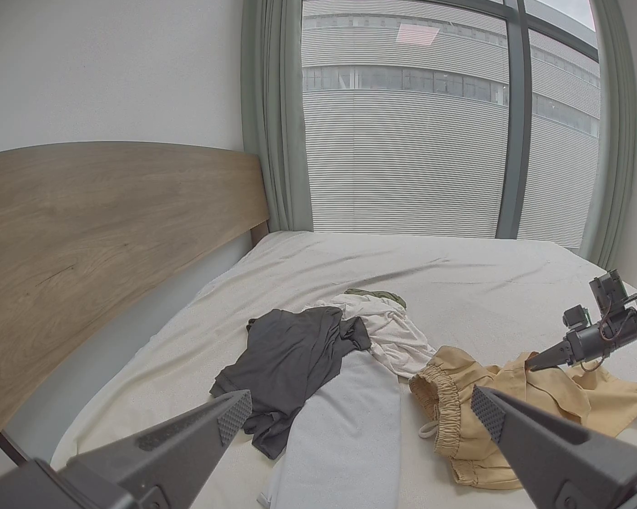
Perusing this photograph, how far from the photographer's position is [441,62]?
3.740ft

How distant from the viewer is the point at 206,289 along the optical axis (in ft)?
2.43

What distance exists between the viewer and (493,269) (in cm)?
79.7

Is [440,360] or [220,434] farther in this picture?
[440,360]

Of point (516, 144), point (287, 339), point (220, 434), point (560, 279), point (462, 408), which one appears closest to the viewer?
point (220, 434)

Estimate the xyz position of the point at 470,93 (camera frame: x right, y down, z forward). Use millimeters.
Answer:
(924, -1068, 1169)

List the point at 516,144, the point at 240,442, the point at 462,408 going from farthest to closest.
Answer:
the point at 516,144
the point at 240,442
the point at 462,408

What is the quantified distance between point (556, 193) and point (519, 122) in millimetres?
585

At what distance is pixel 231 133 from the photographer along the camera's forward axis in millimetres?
1181

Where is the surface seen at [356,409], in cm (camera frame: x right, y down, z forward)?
(5.4, 24.5, 32.4)

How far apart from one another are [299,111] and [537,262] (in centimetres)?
145.9

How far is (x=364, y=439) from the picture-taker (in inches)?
10.92

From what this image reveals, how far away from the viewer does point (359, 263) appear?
0.93m

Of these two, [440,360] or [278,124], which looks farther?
[278,124]

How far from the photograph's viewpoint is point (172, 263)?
2.187 ft

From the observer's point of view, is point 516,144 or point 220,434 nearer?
point 220,434

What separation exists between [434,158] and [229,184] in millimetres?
1198

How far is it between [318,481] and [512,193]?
1768 millimetres

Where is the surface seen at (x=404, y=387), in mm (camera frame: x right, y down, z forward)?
(149, 238, 364)

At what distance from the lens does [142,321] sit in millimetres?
546

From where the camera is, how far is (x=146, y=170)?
1.894 ft

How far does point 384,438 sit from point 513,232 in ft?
5.31

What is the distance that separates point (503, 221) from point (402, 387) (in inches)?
61.57
